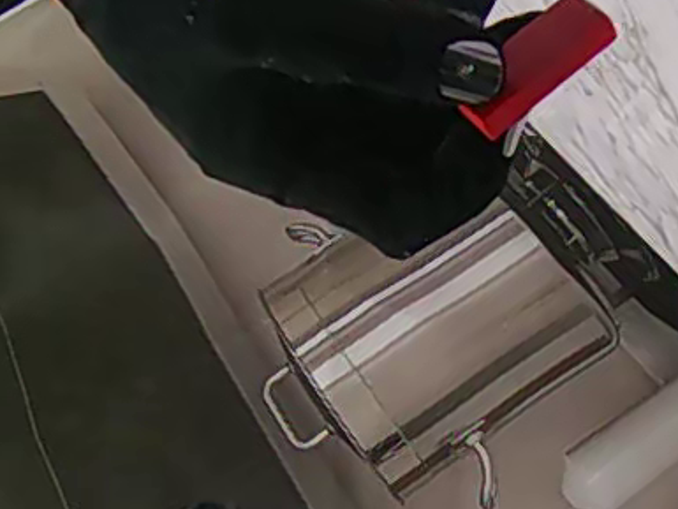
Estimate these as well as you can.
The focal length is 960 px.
The estimated depth of the spot at pixel 46,395 from the camera is 94.3 cm.
The camera is separated from the spot at pixel 219,368 by 89.7 cm.
The camera depth at the red domino @ 539,62 is 25.3 cm.
For the spot at pixel 645,18 versus the spot at pixel 636,388, closer to the camera is the spot at pixel 645,18.
